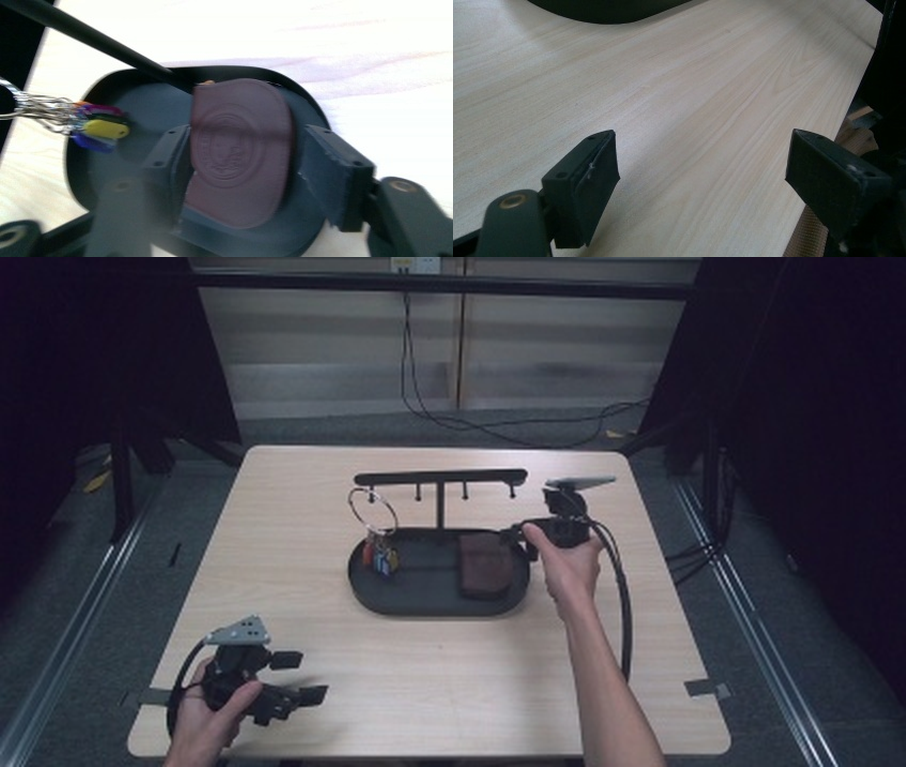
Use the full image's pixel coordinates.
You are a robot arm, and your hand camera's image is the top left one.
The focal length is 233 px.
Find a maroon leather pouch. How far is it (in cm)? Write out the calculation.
Location: (240, 155)
Opposite edges: (234, 226), (246, 78)
Apparent span = √((246 − 234)² + (226 − 78)²) = 148 px
Physical span ≈ 10.6 cm
Distance = focal length × physical span / apparent span = 233 × 10.6 / 148 = 16.7 cm
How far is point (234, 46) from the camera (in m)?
0.23
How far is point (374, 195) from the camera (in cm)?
7.0
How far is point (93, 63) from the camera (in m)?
0.34
